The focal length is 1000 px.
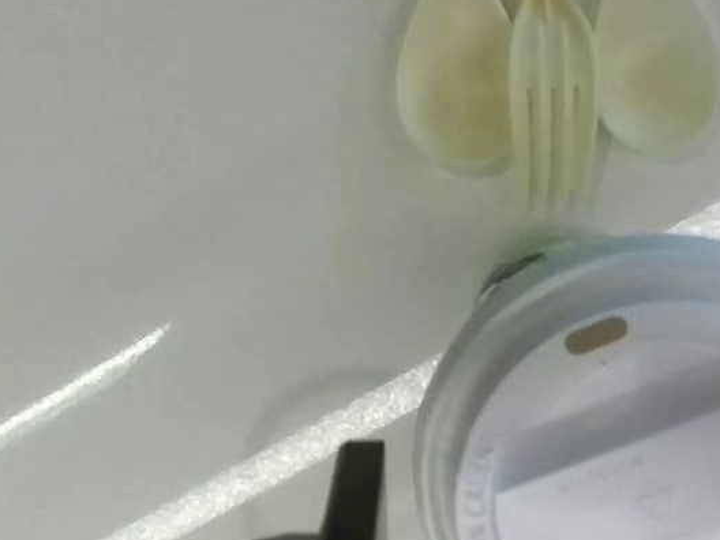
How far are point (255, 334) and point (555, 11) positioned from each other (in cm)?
12.7

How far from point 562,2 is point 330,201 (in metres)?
0.09

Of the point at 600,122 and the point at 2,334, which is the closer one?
the point at 600,122

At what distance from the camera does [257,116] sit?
0.959ft

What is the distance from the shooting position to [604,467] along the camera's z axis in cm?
17.3

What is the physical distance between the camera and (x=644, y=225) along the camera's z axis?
29.0cm

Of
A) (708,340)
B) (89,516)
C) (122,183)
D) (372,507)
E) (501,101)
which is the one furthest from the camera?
(89,516)

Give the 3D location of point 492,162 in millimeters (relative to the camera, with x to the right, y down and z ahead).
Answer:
(38, -30, 283)

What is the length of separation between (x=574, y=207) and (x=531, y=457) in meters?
0.13

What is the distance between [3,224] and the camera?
0.30 meters

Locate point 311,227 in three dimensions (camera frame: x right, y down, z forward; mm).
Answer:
(-14, -12, 297)

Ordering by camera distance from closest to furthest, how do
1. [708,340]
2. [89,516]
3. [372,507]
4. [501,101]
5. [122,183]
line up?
1. [372,507]
2. [708,340]
3. [501,101]
4. [122,183]
5. [89,516]

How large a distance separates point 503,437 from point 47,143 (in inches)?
7.12

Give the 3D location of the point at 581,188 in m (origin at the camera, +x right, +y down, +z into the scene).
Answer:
(0.064, -0.023, 0.287)

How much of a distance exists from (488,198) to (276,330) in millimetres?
75

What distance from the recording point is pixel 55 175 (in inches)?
11.80

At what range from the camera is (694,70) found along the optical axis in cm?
27.0

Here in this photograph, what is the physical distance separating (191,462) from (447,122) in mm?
132

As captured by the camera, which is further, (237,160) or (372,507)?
(237,160)

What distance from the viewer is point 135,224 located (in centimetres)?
30.1

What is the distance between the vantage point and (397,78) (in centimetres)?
28.6

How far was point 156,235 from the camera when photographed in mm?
301
